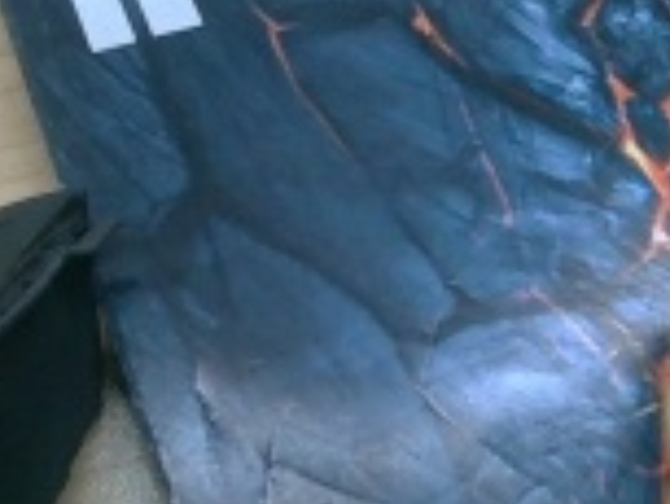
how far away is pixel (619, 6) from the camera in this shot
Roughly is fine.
The distance between the lens and pixel (619, 6) is 5 inches.
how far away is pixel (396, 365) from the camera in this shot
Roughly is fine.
The distance between the lens and pixel (396, 365) is 4 inches.
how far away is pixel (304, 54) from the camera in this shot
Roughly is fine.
The distance between the lens and pixel (304, 54) is 5 inches.
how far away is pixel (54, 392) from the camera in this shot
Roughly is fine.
The distance between the lens and pixel (54, 392) is 3 inches.
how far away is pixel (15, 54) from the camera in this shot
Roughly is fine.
The distance between the lens and pixel (15, 54) is 5 inches.
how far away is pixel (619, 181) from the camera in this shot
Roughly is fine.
The distance between the lens and pixel (619, 181) is 5 inches.
